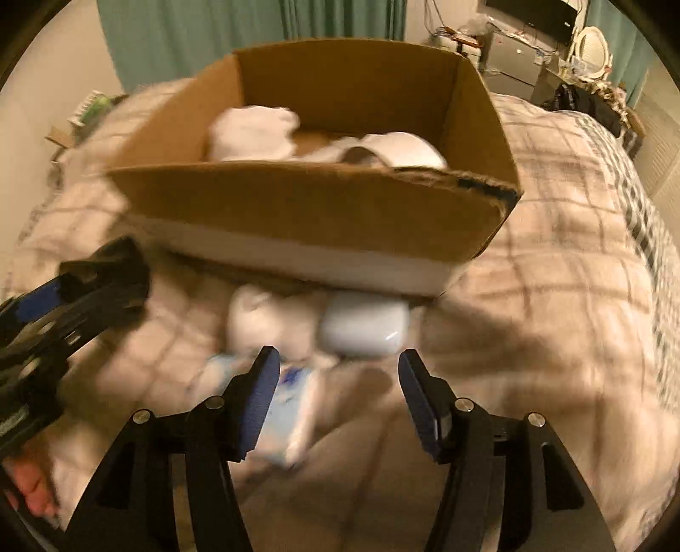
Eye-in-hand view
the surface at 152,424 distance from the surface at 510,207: 13.6 cm
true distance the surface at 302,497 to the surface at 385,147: 16.7 cm
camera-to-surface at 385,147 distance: 11.2 cm
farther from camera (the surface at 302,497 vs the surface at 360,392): the surface at 360,392
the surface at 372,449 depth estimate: 9.7 cm
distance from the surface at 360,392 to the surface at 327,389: 1.9 cm
